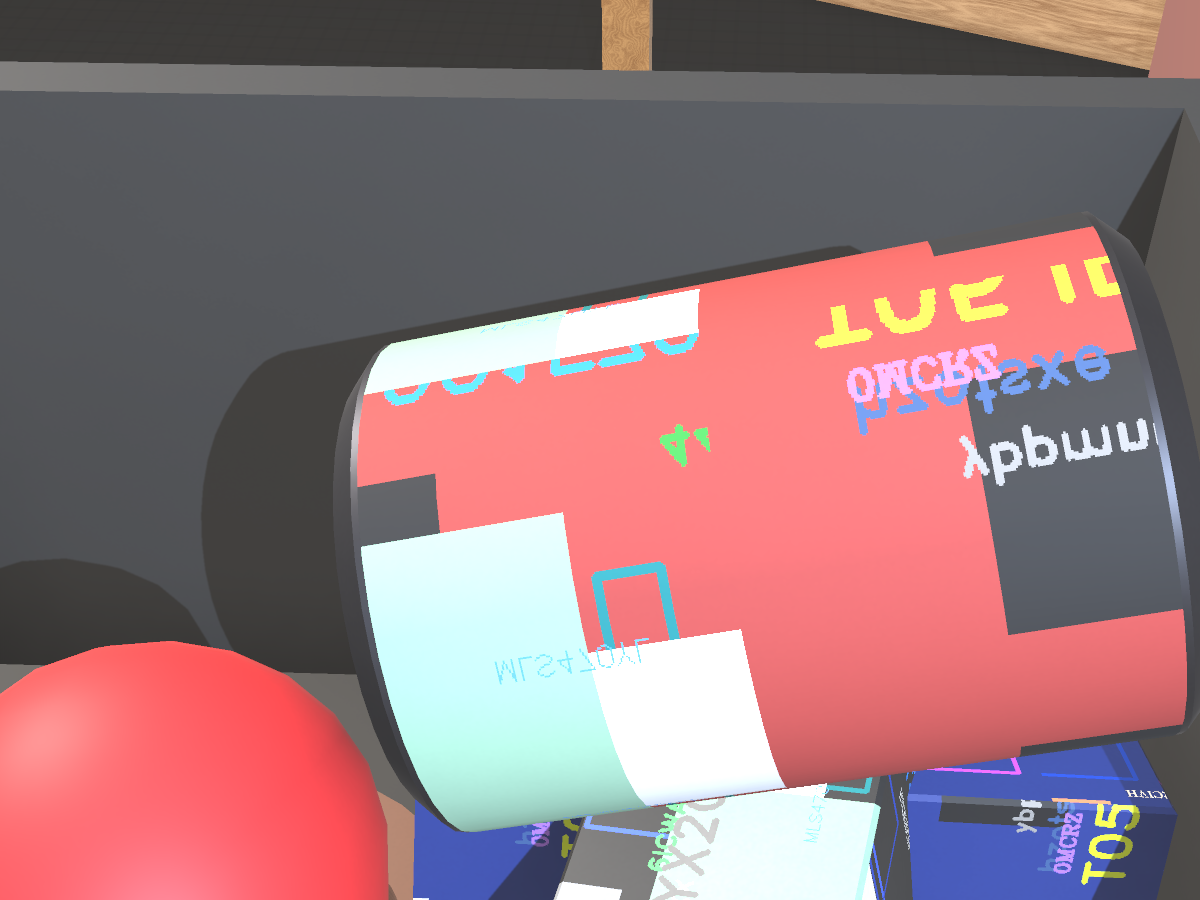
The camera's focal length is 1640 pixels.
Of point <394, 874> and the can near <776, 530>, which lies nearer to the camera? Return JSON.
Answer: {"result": "can near <776, 530>"}
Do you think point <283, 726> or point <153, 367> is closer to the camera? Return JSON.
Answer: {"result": "point <283, 726>"}
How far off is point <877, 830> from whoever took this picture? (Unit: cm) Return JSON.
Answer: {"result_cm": 24.4}
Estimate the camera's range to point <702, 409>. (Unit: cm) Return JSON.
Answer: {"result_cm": 20.9}
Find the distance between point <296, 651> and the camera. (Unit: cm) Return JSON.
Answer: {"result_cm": 41.9}
